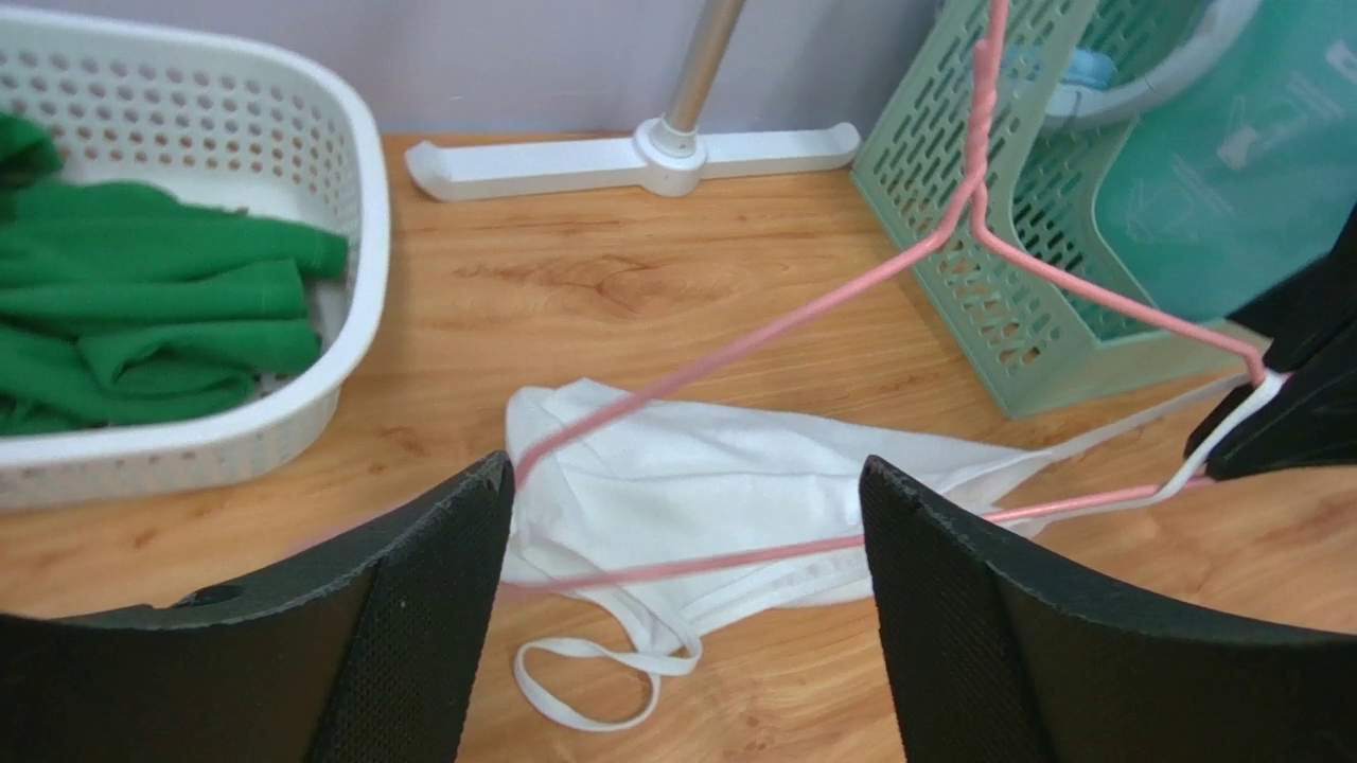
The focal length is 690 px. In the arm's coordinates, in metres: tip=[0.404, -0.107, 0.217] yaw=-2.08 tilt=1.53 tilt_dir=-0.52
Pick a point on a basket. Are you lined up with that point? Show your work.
Basket: at (205, 114)
Where the gripper would land if it went straight down: (571, 698)
Error right in the picture ≈ -0.236 m
Error up in the picture ≈ 0.261 m
Picture right, in the arm's axes = (cos(yaw), sin(yaw)) = (cos(-2.08), sin(-2.08)) = (-0.487, -0.873)
Picture up, in the arm's axes = (-sin(yaw), cos(yaw)) = (0.873, -0.487)
Move = error right × picture right + error up × picture up = -0.236 × (-0.487, -0.873) + 0.261 × (0.873, -0.487) = (0.343, 0.079) m
Goal = tip + move = (0.404, -0.107) + (0.343, 0.079) = (0.747, -0.028) m
Length of the move = √(0.343² + 0.079²) = 0.352 m
Lined up (within 0.02 m)? 0.352 ≥ 0.02, so no
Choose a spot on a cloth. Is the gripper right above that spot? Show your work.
Cloth: at (700, 480)
Where the gripper would land if it went straight down: (571, 698)
Error right in the picture ≈ 0.049 m
Error up in the picture ≈ 0.097 m
Picture right, in the arm's axes = (cos(yaw), sin(yaw)) = (cos(-2.08), sin(-2.08)) = (-0.487, -0.873)
Picture up, in the arm's axes = (-sin(yaw), cos(yaw)) = (0.873, -0.487)
Move = error right × picture right + error up × picture up = 0.049 × (-0.487, -0.873) + 0.097 × (0.873, -0.487) = (0.061, -0.090) m
Goal = tip + move = (0.404, -0.107) + (0.061, -0.090) = (0.465, -0.197) m
Length of the move = √(0.061² + (-0.090)²) = 0.109 m
Lined up (within 0.02 m)? 0.109 ≥ 0.02, so no
